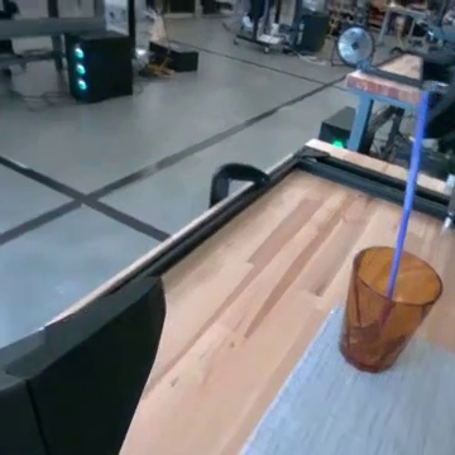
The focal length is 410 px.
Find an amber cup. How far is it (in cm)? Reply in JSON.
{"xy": [384, 320], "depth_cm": 39.8}
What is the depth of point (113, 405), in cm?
8.1
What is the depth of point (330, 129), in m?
2.204
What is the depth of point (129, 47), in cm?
345.0
